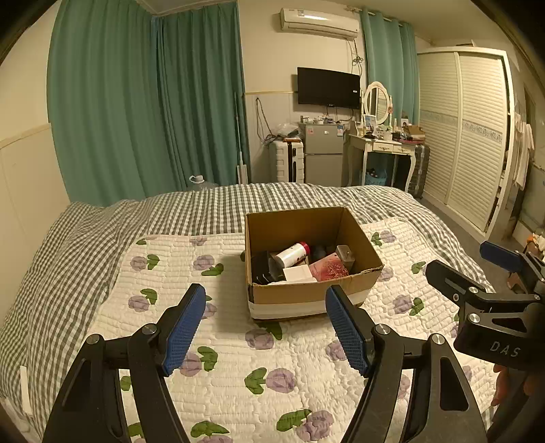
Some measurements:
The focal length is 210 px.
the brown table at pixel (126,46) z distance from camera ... no brown table in this image
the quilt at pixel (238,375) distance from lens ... 25.2 cm
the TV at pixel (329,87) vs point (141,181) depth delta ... 28.5 cm
